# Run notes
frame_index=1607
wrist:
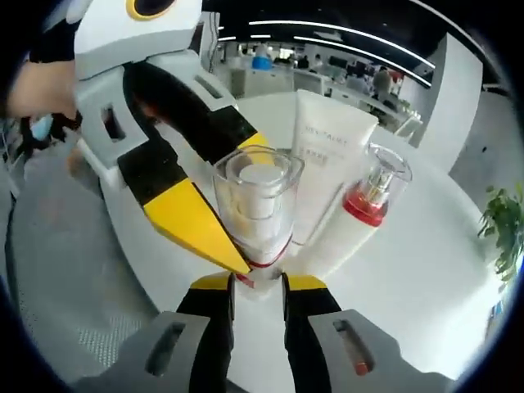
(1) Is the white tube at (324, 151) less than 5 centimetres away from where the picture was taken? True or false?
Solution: false
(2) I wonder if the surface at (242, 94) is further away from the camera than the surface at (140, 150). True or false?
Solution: true
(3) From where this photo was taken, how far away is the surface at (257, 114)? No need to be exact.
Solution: 59 centimetres
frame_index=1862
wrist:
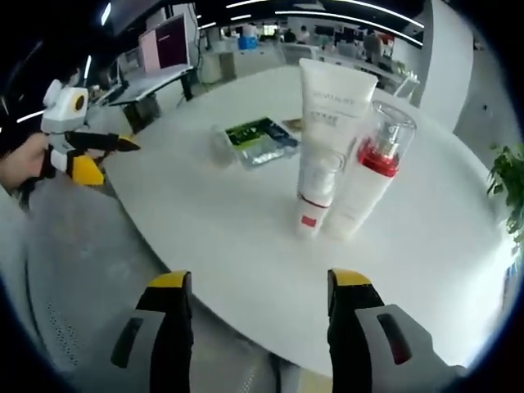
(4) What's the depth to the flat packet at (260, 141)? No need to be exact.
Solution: 34 centimetres
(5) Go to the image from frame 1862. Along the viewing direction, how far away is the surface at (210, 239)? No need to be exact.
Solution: 22 centimetres
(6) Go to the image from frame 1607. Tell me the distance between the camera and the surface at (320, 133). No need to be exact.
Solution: 12 centimetres
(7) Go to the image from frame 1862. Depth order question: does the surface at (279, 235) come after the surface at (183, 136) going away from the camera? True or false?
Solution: false
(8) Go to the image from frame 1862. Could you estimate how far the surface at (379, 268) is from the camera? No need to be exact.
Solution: 17 centimetres
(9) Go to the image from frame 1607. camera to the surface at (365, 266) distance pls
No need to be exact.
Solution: 21 centimetres
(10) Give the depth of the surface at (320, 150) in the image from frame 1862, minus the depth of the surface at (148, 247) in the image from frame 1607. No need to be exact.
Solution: -6 centimetres
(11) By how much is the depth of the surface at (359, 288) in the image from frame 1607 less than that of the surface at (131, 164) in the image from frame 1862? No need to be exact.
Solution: 17 centimetres
